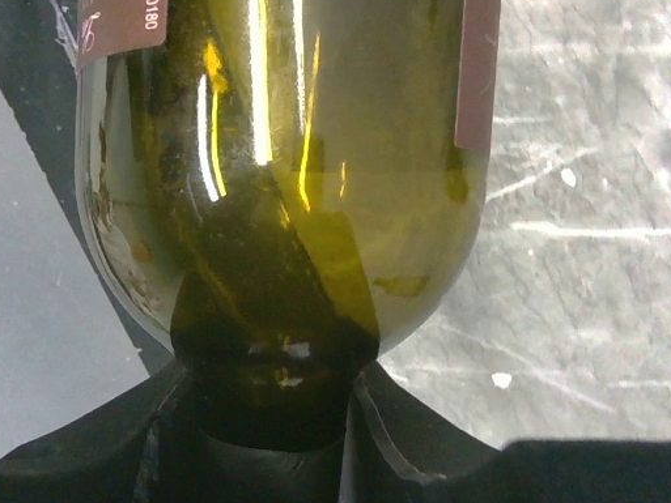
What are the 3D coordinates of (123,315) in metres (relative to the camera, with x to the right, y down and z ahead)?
(-0.126, 0.038, 0.329)

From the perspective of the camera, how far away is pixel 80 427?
0.081m

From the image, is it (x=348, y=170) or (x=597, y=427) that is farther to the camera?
(x=597, y=427)

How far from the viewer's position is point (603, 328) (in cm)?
28.0

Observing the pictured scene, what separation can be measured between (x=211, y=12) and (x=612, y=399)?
27.9 centimetres

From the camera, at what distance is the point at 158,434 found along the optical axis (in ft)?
0.272

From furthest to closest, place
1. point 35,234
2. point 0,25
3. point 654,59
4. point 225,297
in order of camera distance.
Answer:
point 35,234, point 0,25, point 654,59, point 225,297

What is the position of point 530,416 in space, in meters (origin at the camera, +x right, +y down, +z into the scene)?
(0.101, 0.086, 0.298)

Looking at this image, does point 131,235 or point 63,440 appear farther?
point 131,235

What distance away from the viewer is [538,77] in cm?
25.8

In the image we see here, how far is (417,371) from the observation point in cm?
30.5

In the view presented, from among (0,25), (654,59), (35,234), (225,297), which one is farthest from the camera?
(35,234)

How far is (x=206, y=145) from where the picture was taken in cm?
8.7

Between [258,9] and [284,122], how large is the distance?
0.016m

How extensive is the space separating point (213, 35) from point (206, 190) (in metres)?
0.023

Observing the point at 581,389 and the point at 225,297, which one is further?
the point at 581,389

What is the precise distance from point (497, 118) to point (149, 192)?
20.8 cm

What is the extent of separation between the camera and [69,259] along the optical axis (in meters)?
0.327

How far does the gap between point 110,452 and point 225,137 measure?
4.7 cm

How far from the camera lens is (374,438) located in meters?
0.080

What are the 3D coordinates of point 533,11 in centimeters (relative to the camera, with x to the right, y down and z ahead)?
(8.4, -10.3, 25.1)

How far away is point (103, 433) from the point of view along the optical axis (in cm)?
7.8
